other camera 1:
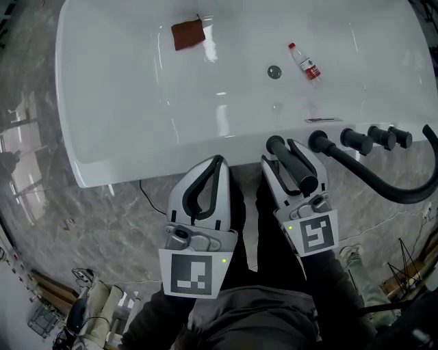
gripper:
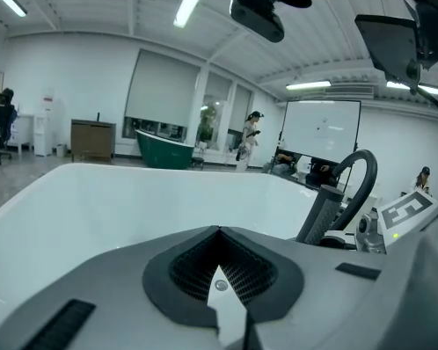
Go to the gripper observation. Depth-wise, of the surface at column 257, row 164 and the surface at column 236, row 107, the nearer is the surface at column 236, row 107.
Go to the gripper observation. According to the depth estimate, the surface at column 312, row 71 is 2.0 m from the camera.
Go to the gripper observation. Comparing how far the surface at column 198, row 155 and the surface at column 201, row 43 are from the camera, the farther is the surface at column 198, row 155.
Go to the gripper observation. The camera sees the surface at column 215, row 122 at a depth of 3.5 m.
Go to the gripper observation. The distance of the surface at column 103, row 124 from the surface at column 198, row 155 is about 2.3 m.
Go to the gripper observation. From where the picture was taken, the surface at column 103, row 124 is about 1.7 m away.
